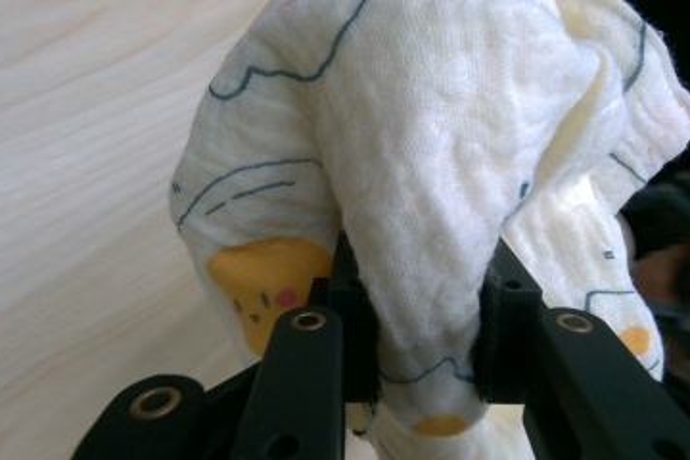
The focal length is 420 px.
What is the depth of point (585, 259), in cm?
10.3
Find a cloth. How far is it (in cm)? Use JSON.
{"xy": [434, 163], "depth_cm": 7.5}
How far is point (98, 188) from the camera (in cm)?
16.8
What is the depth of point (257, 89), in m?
0.086
